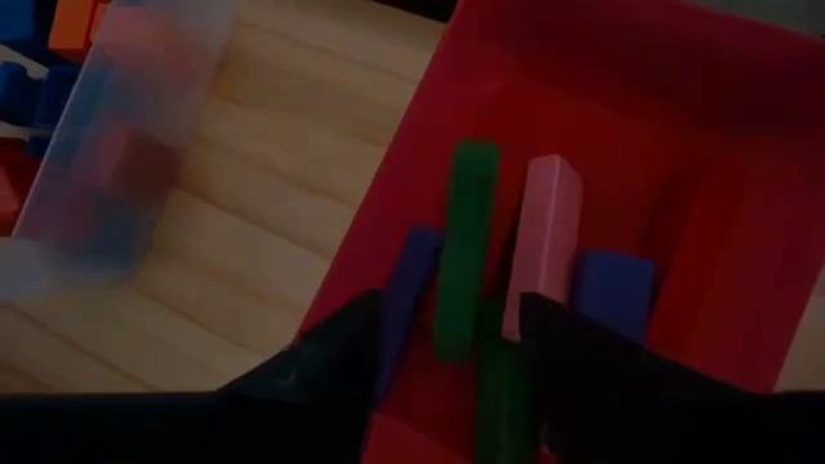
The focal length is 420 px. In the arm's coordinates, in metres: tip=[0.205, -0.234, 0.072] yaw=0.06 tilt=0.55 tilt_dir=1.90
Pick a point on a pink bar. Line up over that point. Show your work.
Pink bar: at (548, 232)
Spot straight below the gripper: (465, 305)
Error right in the picture ≈ 0.031 m
Error up in the picture ≈ 0.027 m
Picture right, in the arm's axes = (cos(yaw), sin(yaw)) = (cos(0.06), sin(0.06)) = (0.998, 0.060)
Picture up, in the arm's axes = (-sin(yaw), cos(yaw)) = (-0.060, 0.998)
Move = error right × picture right + error up × picture up = 0.031 × (0.998, 0.060) + 0.027 × (-0.060, 0.998) = (0.029, 0.029) m
New position = tip + move = (0.205, -0.234) + (0.029, 0.029) = (0.234, -0.205) m
Length of the move = √(0.029² + 0.029²) = 0.041 m
Lined up to begin with (within 0.02 m)? 0.041 ≥ 0.02, so no
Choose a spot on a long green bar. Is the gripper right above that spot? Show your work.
Long green bar: at (467, 232)
Spot straight below the gripper: (465, 305)
Error right in the picture ≈ 0.001 m
Error up in the picture ≈ 0.025 m
Picture right, in the arm's axes = (cos(yaw), sin(yaw)) = (cos(0.06), sin(0.06)) = (0.998, 0.060)
Picture up, in the arm's axes = (-sin(yaw), cos(yaw)) = (-0.060, 0.998)
Move = error right × picture right + error up × picture up = 0.001 × (0.998, 0.060) + 0.025 × (-0.060, 0.998) = (-0.001, 0.025) m
New position = tip + move = (0.205, -0.234) + (-0.001, 0.025) = (0.204, -0.209) m
Length of the move = √((-0.001)² + 0.025²) = 0.025 m
Lined up (within 0.02 m)? 0.025 ≥ 0.02, so no
